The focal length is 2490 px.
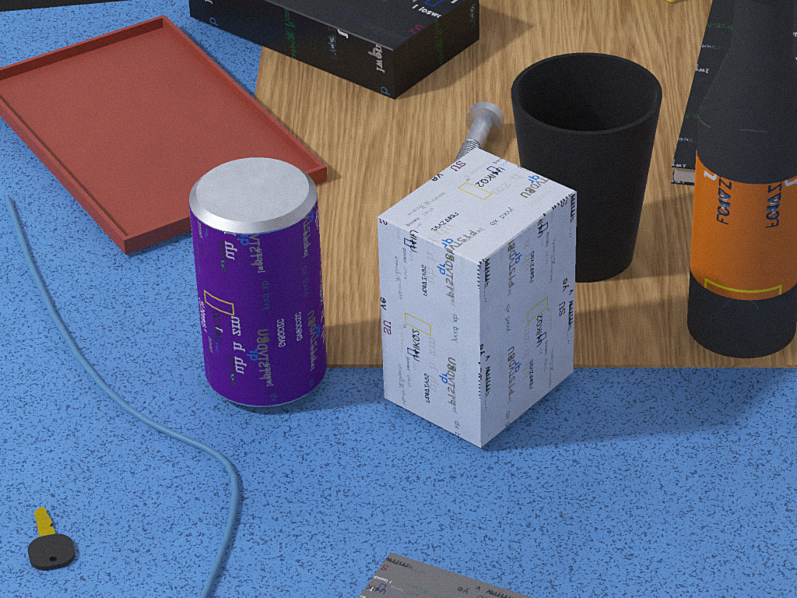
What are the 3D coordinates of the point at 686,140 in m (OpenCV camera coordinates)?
(0.174, -0.095, 1.501)

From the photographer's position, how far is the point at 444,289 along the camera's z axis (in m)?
1.255

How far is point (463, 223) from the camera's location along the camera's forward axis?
1255 millimetres

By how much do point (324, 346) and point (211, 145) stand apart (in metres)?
0.236

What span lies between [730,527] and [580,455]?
3.63 inches

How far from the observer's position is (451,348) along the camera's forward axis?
1275mm

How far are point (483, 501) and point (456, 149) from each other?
1.042 feet

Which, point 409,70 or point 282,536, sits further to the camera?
point 409,70

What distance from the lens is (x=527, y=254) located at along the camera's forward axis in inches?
49.62

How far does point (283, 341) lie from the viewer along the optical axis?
1.302 m

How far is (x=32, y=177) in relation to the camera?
1514 mm

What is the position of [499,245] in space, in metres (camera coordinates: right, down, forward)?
(0.050, -0.026, 1.239)

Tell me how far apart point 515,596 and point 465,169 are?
0.239m

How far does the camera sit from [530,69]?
1.389 meters

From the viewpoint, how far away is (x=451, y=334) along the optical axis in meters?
1.270

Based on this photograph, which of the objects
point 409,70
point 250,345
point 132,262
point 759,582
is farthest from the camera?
point 409,70

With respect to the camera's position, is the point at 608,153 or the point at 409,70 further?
the point at 409,70
